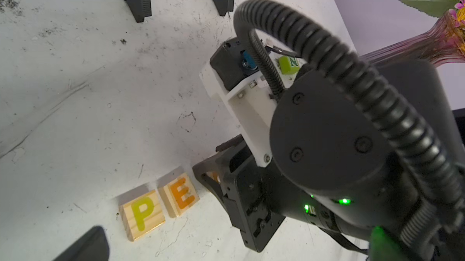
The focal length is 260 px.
lateral correction for the block at column 141, row 212 - Left
